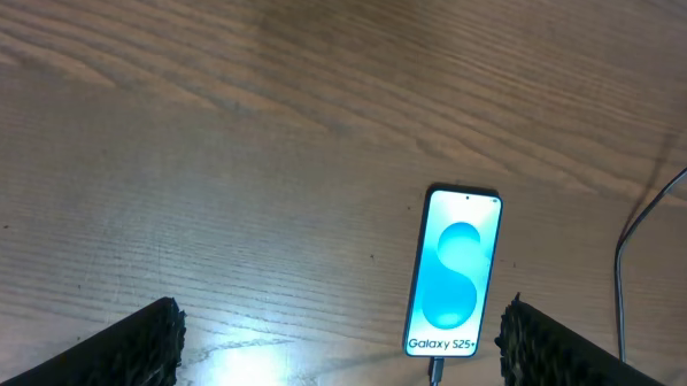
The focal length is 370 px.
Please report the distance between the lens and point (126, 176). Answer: 27.7 centimetres
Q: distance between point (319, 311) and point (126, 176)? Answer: 18.8 centimetres
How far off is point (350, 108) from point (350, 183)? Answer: 6.2 centimetres
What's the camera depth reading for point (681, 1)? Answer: 37.5 centimetres
